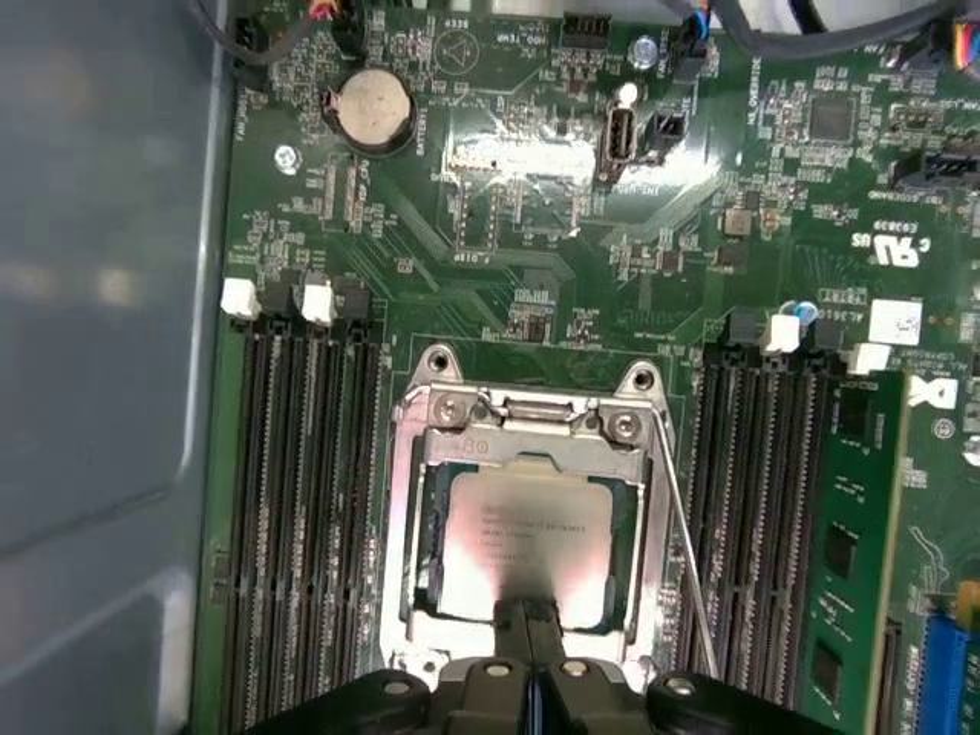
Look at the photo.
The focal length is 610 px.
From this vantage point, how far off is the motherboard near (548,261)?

~0.165 m

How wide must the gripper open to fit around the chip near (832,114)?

~0.011 m

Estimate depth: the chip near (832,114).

~0.162 m

